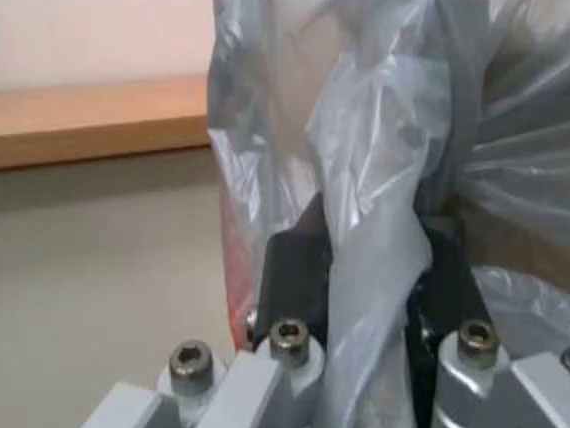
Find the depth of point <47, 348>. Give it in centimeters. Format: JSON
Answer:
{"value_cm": 28.1}
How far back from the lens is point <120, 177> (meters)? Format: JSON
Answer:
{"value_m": 0.260}
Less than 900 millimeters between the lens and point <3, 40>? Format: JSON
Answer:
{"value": true}
